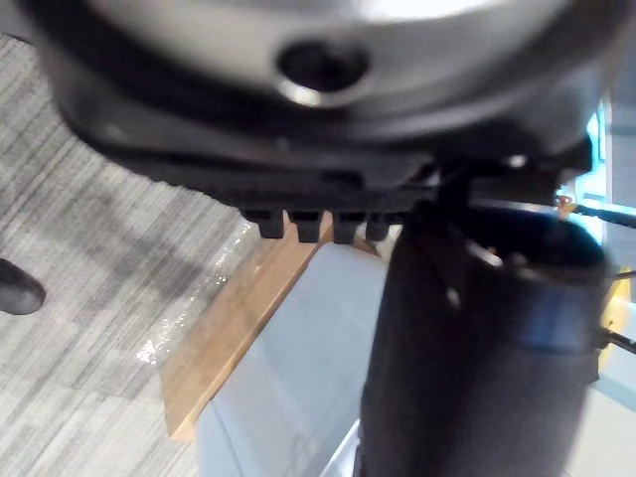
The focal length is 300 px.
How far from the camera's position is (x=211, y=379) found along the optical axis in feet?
2.048

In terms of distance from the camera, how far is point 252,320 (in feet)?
2.050

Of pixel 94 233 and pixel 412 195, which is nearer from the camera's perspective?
pixel 412 195

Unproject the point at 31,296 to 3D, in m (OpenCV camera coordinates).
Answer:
(-0.540, 0.073, 0.532)

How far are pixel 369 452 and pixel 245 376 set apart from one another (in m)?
0.566

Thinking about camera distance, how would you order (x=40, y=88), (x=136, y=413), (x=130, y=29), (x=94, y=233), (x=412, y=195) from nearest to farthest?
(x=130, y=29) < (x=412, y=195) < (x=40, y=88) < (x=94, y=233) < (x=136, y=413)

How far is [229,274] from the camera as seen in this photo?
75.4 centimetres

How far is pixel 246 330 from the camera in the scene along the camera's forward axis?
2.045 feet

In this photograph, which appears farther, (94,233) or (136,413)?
(136,413)

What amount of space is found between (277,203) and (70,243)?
689 mm

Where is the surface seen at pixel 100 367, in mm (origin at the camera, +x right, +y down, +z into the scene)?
(-534, 258, 691)

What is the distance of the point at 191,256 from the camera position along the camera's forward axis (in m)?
0.713

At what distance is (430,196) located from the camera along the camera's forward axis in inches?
2.41

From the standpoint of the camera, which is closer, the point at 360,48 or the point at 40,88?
the point at 360,48

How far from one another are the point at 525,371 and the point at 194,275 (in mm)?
782

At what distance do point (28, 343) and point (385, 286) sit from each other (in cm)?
82.9

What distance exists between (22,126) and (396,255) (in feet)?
2.278

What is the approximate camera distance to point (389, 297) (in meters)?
0.064

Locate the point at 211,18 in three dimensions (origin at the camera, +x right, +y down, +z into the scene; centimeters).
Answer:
(-1.6, -3.1, 3.9)

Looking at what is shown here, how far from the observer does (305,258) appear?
60.6cm

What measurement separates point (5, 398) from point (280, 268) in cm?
63.2

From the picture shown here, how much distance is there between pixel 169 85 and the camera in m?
0.045

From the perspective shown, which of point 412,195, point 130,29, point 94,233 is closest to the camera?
point 130,29
